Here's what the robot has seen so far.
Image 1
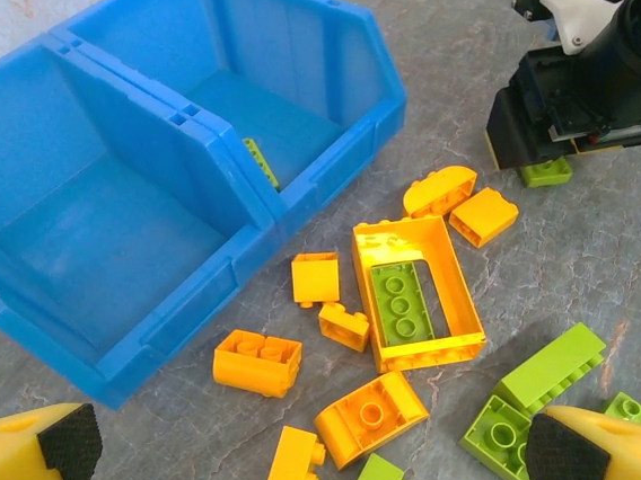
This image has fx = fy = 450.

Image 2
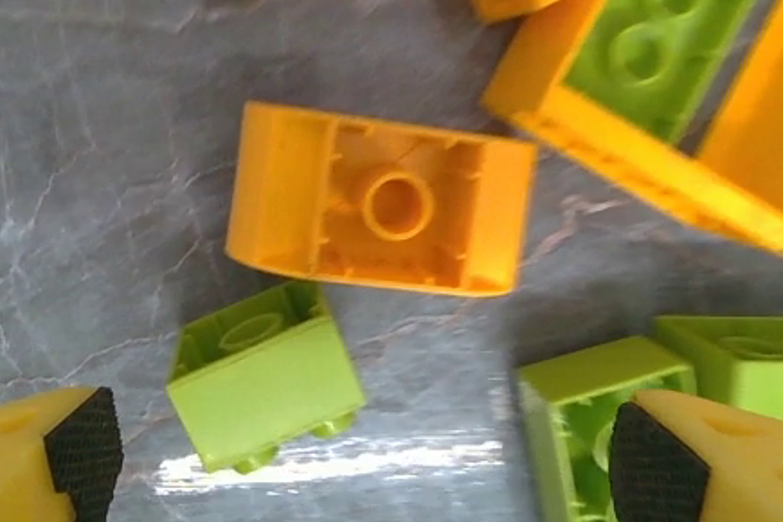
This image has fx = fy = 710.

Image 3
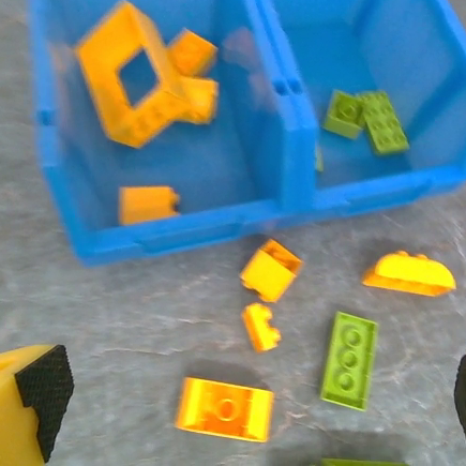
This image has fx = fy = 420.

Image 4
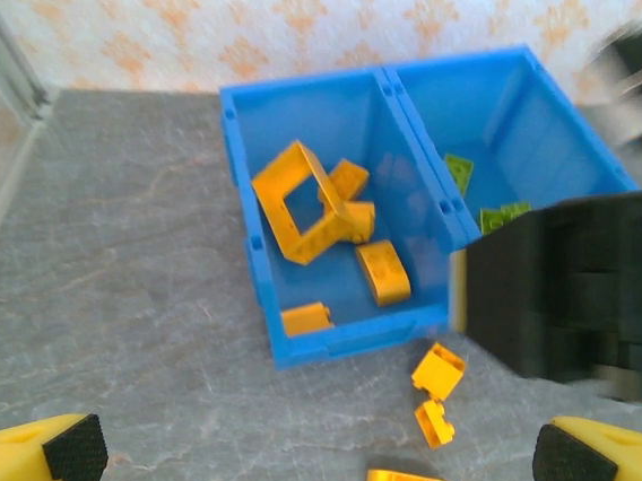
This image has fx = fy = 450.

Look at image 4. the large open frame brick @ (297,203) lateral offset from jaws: left: 24 millimeters
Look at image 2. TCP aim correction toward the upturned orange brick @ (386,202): right: 4 millimeters, up: 3 millimeters
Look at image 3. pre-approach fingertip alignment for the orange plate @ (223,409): left: 26 millimeters, down: 168 millimeters
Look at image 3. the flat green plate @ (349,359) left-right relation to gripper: right
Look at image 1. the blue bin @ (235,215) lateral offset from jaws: left: 54 millimeters
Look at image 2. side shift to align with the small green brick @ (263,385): left: 18 millimeters
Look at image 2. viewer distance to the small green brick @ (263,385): 126 millimeters
